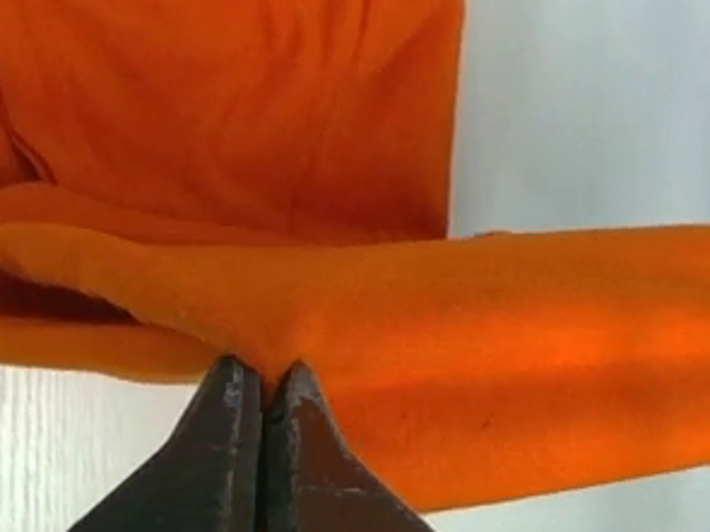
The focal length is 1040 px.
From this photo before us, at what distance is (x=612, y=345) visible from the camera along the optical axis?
0.645 feet

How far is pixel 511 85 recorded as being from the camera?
1.442ft

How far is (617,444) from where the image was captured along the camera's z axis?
0.196 meters

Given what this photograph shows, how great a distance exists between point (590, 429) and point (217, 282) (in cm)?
7.7

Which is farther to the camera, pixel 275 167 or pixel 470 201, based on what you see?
pixel 470 201

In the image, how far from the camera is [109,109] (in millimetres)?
312

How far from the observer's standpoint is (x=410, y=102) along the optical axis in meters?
0.396

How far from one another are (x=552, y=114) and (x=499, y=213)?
0.054 meters

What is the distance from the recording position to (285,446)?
109mm

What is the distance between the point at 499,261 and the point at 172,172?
0.173 metres

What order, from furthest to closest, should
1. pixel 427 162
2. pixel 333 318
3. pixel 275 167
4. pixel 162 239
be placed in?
pixel 427 162 > pixel 275 167 > pixel 162 239 > pixel 333 318

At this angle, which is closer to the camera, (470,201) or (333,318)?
(333,318)

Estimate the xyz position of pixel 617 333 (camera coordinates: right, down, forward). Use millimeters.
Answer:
(47, 12, 196)

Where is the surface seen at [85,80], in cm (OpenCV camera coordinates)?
(-8.1, -5.6, 30.6)

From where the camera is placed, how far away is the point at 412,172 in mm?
396

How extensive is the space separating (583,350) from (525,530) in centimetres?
28.6

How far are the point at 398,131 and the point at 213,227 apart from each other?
0.310 ft

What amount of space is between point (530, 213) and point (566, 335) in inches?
10.58

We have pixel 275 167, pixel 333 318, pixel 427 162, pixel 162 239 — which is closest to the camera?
pixel 333 318

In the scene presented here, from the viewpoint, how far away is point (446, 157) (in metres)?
0.407

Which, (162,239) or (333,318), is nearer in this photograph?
(333,318)

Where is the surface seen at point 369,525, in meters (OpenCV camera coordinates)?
(0.001, 0.022, 0.088)

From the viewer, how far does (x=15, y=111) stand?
11.46 inches
